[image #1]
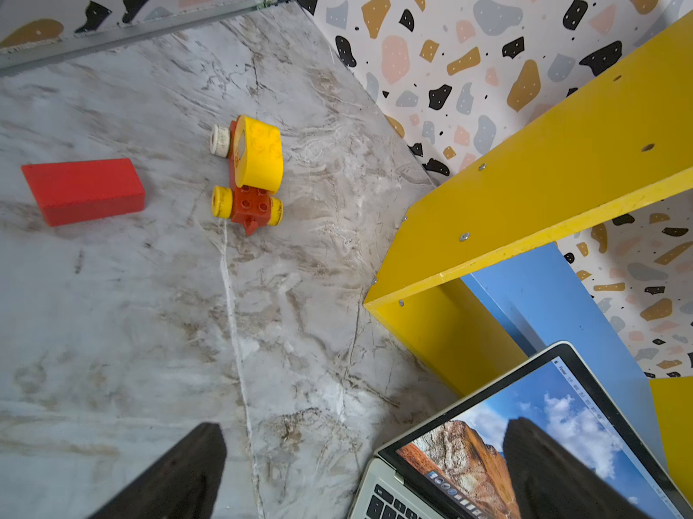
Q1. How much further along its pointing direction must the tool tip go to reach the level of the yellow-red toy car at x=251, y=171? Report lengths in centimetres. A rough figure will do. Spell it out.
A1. Nineteen centimetres.

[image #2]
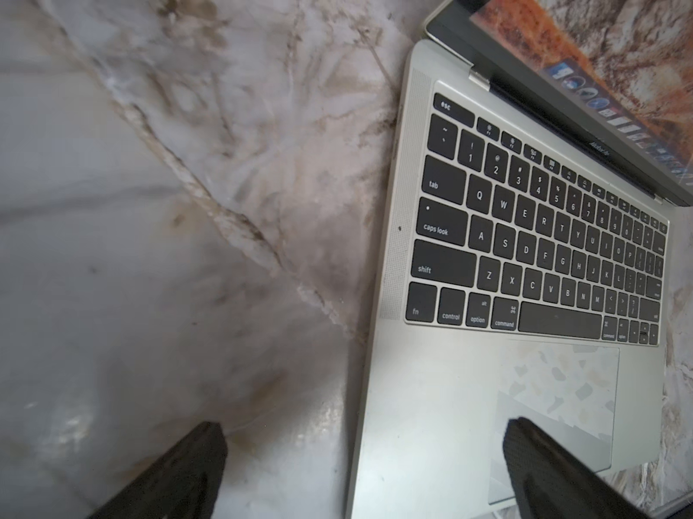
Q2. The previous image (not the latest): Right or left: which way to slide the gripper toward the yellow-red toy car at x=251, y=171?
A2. Left.

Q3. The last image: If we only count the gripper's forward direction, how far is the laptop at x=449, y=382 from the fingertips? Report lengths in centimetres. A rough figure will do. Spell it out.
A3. Four centimetres.

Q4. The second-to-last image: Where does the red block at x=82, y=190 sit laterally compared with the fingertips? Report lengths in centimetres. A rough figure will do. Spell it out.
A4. Left: nineteen centimetres.

